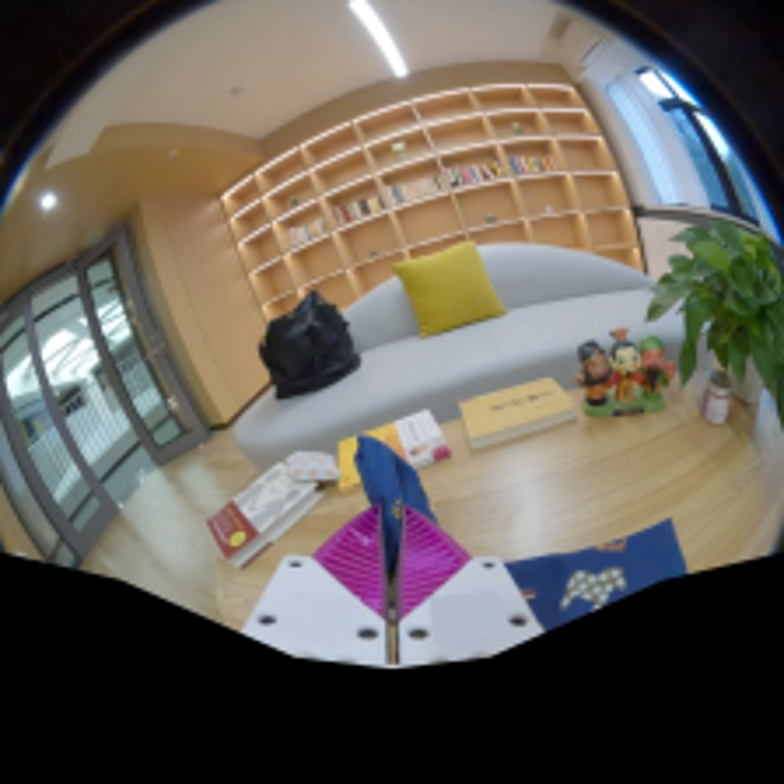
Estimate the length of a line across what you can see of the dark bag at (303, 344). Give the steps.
Real size ≈ 34.2 cm
Edges: (263, 362), (344, 328)
Apparent size = √((344 − 263)² + (362 − 328)²) = 88 px
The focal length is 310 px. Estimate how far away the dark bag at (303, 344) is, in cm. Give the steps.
Distance = focal length × real size ÷ apparent size = 310 × 34.2 ÷ 88 = 120.5 cm
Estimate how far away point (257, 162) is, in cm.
205.5
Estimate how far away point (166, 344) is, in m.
1.97
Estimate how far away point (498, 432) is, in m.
0.49
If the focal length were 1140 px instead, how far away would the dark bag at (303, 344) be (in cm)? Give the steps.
Distance = focal length × real size ÷ apparent size = 1140 × 34.2 ÷ 88 = 443.0 cm
